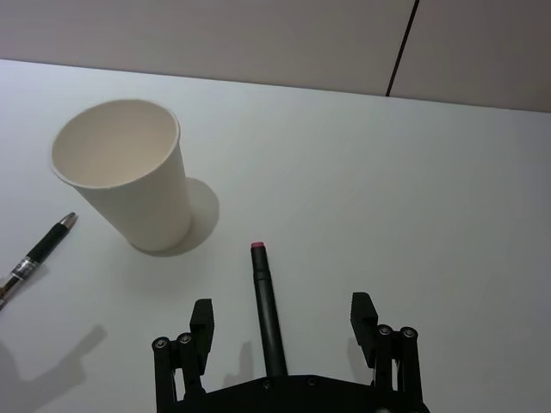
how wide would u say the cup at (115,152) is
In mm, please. approximately 115 millimetres
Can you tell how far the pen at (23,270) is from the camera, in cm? approximately 28.9 centimetres
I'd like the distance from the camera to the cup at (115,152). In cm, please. approximately 27.7 centimetres
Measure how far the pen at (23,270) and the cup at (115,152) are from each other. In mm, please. approximately 132 millimetres
